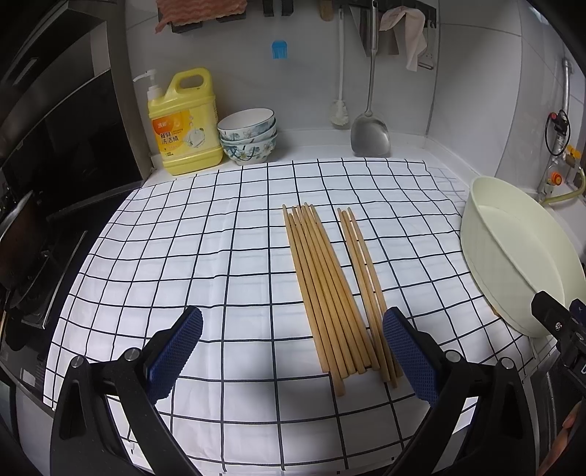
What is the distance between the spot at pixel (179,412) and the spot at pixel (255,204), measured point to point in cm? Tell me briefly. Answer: Looks like 29.2 cm.
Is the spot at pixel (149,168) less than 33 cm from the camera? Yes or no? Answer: No
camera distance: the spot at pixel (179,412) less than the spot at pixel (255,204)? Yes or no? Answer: Yes
